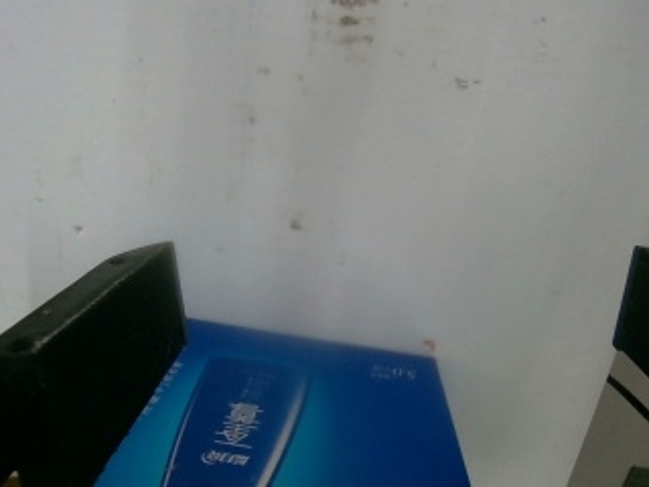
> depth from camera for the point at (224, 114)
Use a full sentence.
The distance between the lens and the point at (224, 114) is 11.6 inches.
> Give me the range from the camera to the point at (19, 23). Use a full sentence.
The camera is separated from the point at (19, 23) by 11.3 inches.
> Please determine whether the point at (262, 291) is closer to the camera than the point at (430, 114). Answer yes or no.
no
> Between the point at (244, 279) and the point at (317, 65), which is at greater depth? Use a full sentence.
Depth comparison of the point at (244, 279) and the point at (317, 65): the farther is the point at (244, 279).
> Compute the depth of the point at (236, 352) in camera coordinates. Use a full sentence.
The point at (236, 352) appears at a camera distance of 11.8 inches.
